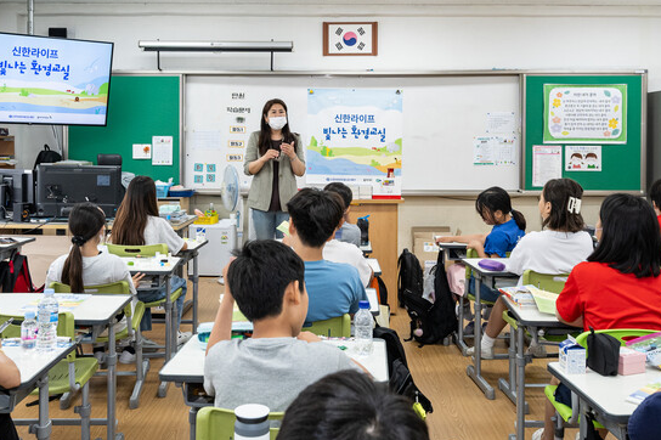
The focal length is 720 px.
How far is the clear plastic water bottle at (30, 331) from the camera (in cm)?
267.2
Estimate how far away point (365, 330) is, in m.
2.812
